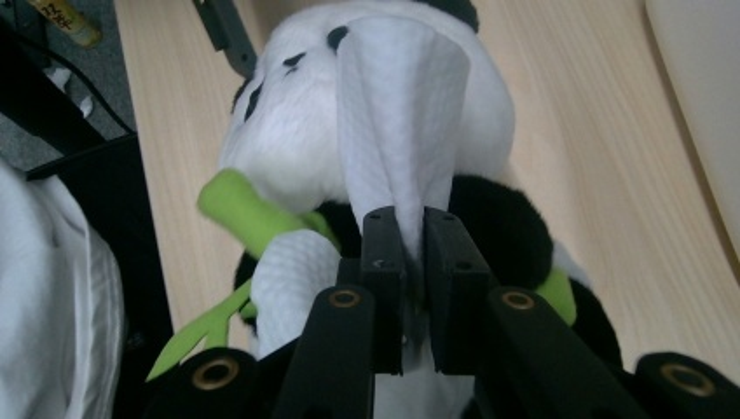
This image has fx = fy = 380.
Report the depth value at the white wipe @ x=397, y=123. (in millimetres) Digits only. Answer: 98
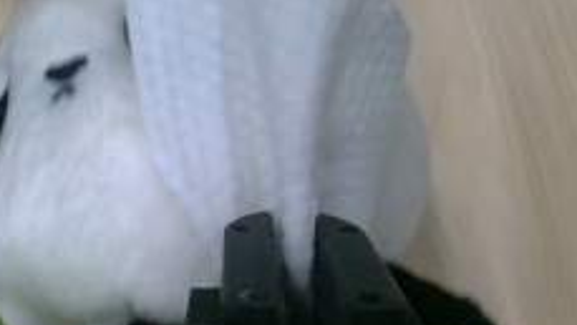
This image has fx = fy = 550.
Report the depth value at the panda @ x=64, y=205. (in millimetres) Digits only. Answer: 113
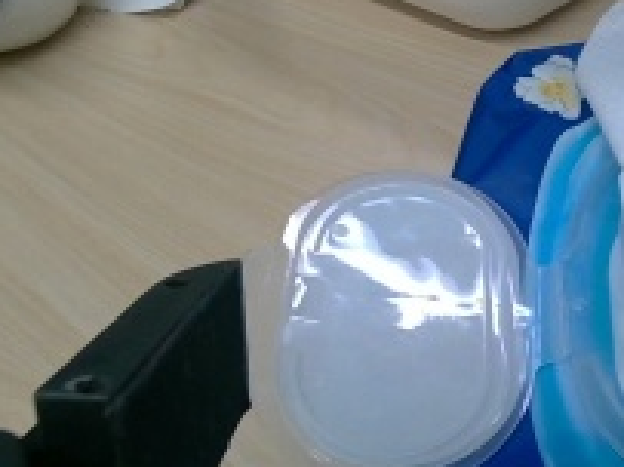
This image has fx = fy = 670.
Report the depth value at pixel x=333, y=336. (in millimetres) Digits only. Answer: 156
